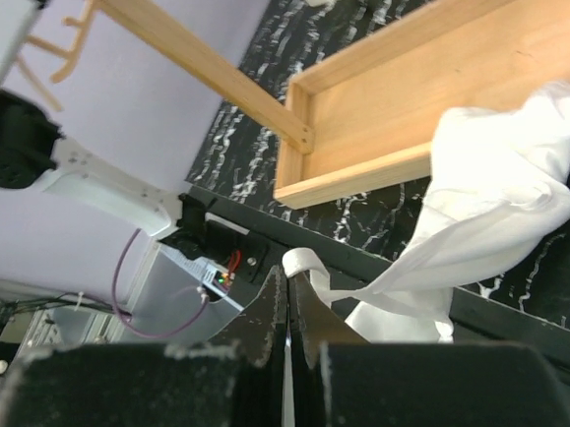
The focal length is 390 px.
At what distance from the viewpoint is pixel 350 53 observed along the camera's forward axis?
61.0 centimetres

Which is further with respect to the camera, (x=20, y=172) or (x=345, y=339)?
(x=20, y=172)

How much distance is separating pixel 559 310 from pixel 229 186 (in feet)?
1.974

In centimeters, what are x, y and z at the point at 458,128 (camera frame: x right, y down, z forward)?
(18.6, -9.1, 41.0)

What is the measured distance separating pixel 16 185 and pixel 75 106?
0.401m

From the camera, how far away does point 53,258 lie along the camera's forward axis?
2.675 feet

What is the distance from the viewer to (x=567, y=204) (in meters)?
0.322

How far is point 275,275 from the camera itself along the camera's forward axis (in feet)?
0.424

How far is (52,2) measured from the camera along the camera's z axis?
0.725m

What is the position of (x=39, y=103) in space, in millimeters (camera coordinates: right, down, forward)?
(-462, -207, 736)

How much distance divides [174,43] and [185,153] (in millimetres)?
496

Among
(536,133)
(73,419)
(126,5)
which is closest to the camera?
(73,419)

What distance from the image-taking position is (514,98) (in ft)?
1.467

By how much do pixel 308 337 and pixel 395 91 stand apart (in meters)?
0.563

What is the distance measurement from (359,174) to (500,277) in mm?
209

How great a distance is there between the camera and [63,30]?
74.4cm

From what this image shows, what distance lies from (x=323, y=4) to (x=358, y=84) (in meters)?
0.278

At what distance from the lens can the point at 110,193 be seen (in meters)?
0.513

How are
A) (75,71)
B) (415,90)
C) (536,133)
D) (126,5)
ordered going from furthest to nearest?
(75,71) > (415,90) > (126,5) > (536,133)

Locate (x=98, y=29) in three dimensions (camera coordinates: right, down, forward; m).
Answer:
(-0.371, -0.368, 0.780)

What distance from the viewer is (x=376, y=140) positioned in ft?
1.867

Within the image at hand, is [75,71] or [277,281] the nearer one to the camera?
[277,281]

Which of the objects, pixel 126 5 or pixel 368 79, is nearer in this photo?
pixel 126 5
